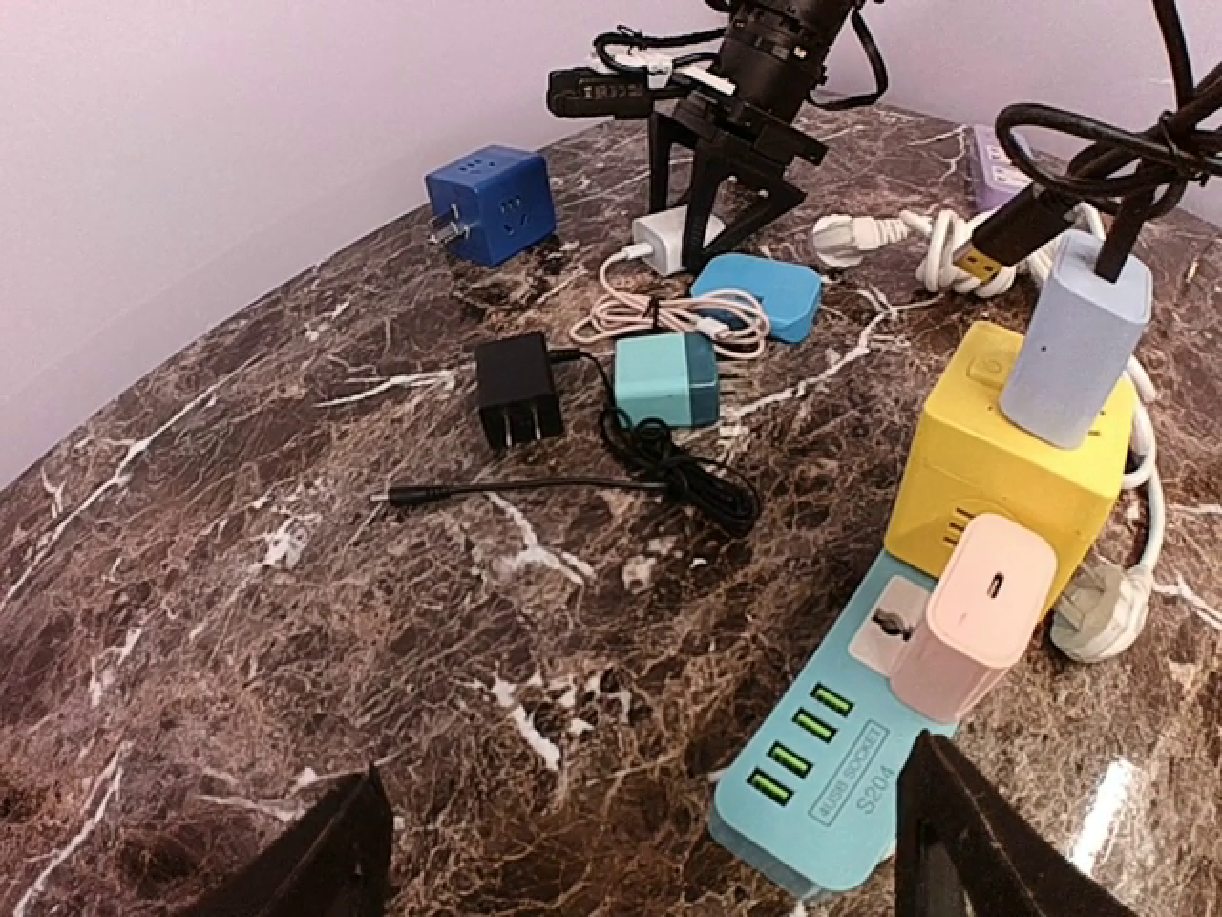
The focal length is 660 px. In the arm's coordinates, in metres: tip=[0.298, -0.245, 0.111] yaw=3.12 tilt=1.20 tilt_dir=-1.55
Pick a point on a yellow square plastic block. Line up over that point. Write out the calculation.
Yellow square plastic block: pixel (974, 467)
Going straight down, the gripper lands at: (644, 887)
Gap right in the picture ≈ 0.096 m
Gap up in the picture ≈ 0.080 m
Picture right, in the arm's axes = (cos(yaw), sin(yaw)) = (cos(3.12), sin(3.12)) = (-1.000, 0.022)
Picture up, in the arm's axes = (-sin(yaw), cos(yaw)) = (-0.022, -1.000)
Move = gap right * picture right + gap up * picture up = 0.096 * (-1.000, 0.022) + 0.080 * (-0.022, -1.000) = (-0.098, -0.078) m
New position = tip + move = (0.298, -0.245) + (-0.098, -0.078) = (0.200, -0.323) m
Distance to move = sqrt((-0.098)^2 + (-0.078)^2) = 0.125 m
Lined up already (within 0.02 m)? 0.125 >= 0.02, so no
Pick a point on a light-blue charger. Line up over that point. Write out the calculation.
Light-blue charger: pixel (787, 287)
Going straight down, the gripper lands at: (644, 887)
Gap right in the picture ≈ 0.091 m
Gap up in the picture ≈ 0.272 m
Picture right, in the arm's axes = (cos(yaw), sin(yaw)) = (cos(3.12), sin(3.12)) = (-1.000, 0.022)
Picture up, in the arm's axes = (-sin(yaw), cos(yaw)) = (-0.022, -1.000)
Move = gap right * picture right + gap up * picture up = 0.091 * (-1.000, 0.022) + 0.272 * (-0.022, -1.000) = (-0.097, -0.270) m
New position = tip + move = (0.298, -0.245) + (-0.097, -0.270) = (0.201, -0.515) m
Distance to move = sqrt((-0.097)^2 + (-0.270)^2) = 0.287 m
Lined up already (within 0.02 m)? 0.287 >= 0.02, so no
